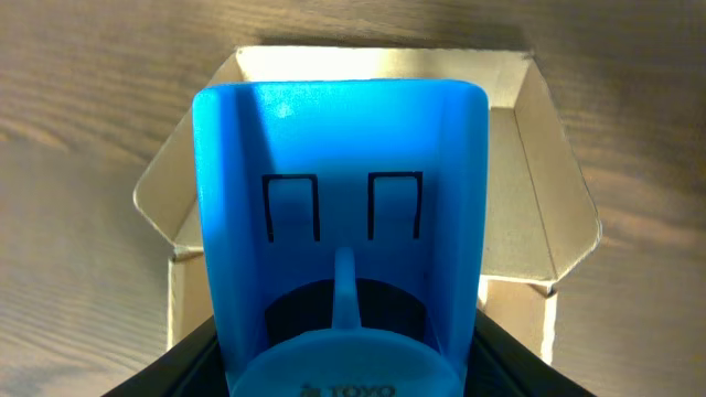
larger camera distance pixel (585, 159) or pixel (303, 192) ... Pixel (585, 159)
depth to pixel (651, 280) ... 25.2 cm
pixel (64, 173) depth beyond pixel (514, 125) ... 6.8 cm
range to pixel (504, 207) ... 19.0 cm
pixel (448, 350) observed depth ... 7.3 cm
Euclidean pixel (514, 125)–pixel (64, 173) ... 36.2 cm
